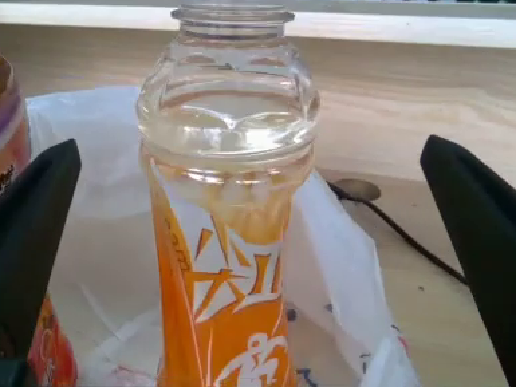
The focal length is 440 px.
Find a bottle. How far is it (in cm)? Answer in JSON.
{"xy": [225, 118], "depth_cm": 13.6}
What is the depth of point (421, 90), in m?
0.437
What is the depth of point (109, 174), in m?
0.301
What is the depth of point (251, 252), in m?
0.152
